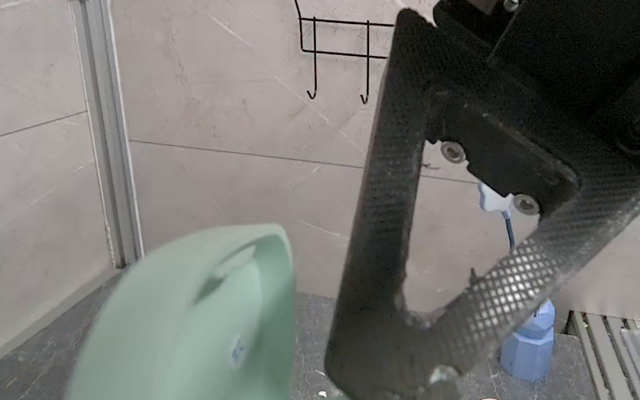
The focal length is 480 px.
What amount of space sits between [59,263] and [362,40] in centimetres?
52.5

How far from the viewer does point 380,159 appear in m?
0.088

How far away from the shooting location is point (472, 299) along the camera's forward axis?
77 mm

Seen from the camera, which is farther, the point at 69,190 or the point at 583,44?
the point at 69,190

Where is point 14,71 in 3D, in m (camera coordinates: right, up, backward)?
(-0.366, 0.148, -0.660)

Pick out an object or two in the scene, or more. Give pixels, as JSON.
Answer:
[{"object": "mint-green oval charging case", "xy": [176, 376]}]

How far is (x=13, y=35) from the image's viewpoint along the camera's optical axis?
652 millimetres

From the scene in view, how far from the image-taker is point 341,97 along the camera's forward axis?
0.683 meters

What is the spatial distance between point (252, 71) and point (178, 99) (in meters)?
0.131

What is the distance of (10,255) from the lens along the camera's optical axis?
68.1cm

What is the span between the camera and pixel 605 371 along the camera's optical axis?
0.560 meters

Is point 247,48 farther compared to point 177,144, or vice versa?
point 177,144

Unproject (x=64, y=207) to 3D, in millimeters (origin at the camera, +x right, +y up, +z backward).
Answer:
(-355, -10, -755)

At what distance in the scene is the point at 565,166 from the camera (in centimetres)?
9.5

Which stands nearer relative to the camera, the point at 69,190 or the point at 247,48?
the point at 247,48

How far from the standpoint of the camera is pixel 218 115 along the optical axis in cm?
75.5

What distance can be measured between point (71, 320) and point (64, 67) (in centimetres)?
32.3

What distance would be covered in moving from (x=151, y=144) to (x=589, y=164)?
78.2cm
